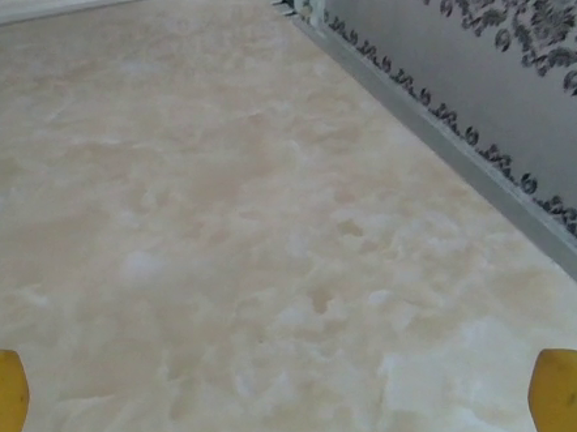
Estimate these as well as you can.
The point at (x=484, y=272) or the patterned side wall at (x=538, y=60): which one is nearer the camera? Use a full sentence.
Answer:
Of the point at (x=484, y=272) and the patterned side wall at (x=538, y=60), the lower depth value goes to the point at (x=484, y=272).
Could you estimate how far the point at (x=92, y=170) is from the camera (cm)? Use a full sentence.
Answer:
From where the picture was taken, the point at (x=92, y=170) is about 30.6 centimeters away.
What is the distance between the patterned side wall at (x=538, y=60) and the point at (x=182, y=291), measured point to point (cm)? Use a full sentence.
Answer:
The estimated distance from the point at (x=182, y=291) to the patterned side wall at (x=538, y=60) is 25.1 centimeters.
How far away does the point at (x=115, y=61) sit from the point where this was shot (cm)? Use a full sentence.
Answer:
The estimated depth of the point at (x=115, y=61) from the camera is 39.8 centimeters.
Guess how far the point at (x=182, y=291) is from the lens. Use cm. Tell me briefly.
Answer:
The point at (x=182, y=291) sits 24.4 centimeters from the camera.
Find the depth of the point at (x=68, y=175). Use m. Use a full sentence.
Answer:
The point at (x=68, y=175) has a depth from the camera of 0.303 meters.
